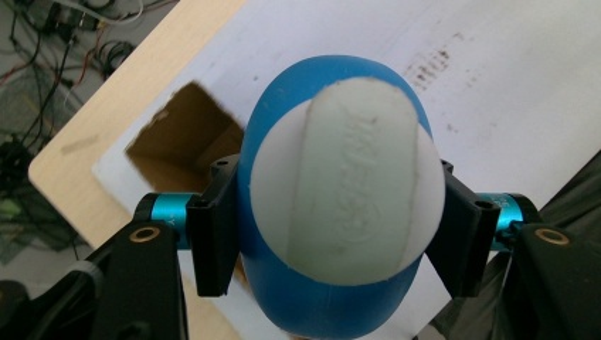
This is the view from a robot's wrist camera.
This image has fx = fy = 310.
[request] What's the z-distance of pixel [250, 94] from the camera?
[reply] About 445 mm
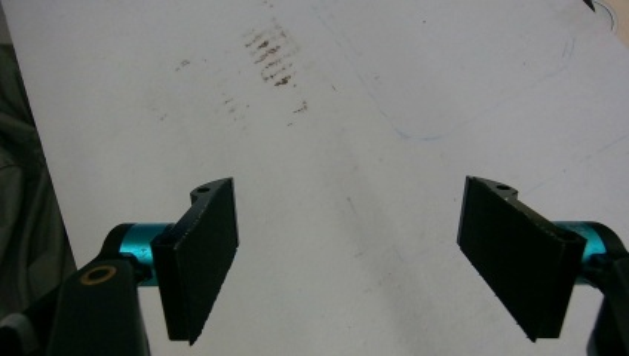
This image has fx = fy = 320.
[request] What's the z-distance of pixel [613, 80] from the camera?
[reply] About 263 mm
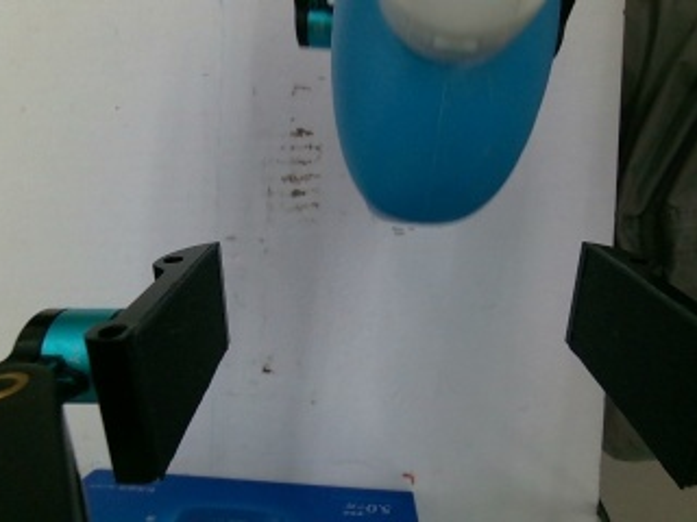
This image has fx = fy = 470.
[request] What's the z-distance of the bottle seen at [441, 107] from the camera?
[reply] About 102 mm
